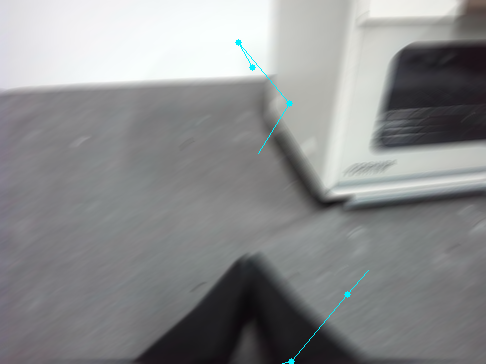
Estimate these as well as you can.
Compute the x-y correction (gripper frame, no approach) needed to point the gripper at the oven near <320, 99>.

right by 6 cm; up by 3 cm

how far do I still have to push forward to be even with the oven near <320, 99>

20 cm

